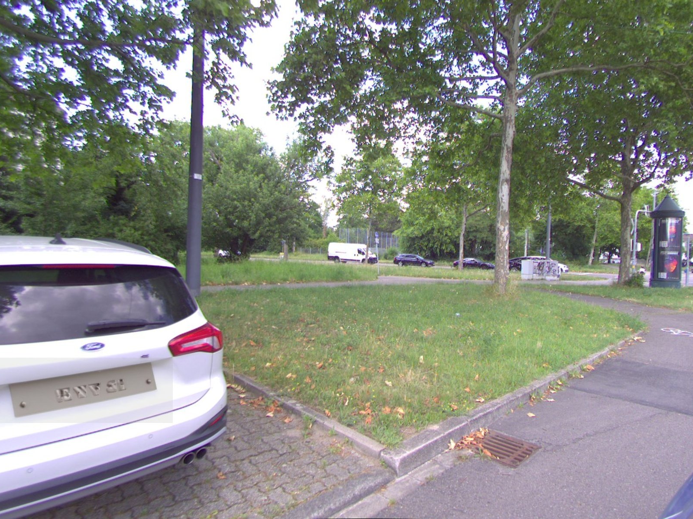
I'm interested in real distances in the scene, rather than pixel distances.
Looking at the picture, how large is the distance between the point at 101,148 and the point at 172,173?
896 cm

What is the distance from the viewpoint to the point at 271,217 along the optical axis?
25559 millimetres

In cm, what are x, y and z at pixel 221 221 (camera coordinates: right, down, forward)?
(-686, -202, 2393)

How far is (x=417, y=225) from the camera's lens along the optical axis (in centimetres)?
6308

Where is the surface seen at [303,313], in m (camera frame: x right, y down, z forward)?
(-0.83, 1.04, 8.55)

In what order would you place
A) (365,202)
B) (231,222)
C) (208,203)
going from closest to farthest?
(208,203) → (231,222) → (365,202)

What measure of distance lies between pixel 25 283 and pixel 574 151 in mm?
19405

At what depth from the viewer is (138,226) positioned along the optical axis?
65.3 feet

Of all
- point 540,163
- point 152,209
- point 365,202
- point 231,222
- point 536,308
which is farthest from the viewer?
point 365,202

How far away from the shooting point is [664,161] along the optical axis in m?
20.7

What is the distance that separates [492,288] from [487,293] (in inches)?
8.3

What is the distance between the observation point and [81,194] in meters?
15.8

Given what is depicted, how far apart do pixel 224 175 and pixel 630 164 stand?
68.0 ft

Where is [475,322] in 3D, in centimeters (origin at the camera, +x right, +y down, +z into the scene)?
(236, 111, 775)

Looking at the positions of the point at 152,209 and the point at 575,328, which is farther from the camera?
the point at 152,209

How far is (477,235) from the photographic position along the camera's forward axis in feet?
201

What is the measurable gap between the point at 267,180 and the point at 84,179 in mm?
12934

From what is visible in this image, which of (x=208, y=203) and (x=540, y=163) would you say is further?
(x=208, y=203)

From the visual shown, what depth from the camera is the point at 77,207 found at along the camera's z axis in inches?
624

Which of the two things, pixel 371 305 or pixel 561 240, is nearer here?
pixel 371 305

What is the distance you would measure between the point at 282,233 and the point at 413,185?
14.0m

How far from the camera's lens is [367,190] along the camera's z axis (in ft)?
144

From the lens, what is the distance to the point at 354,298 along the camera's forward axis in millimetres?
11275
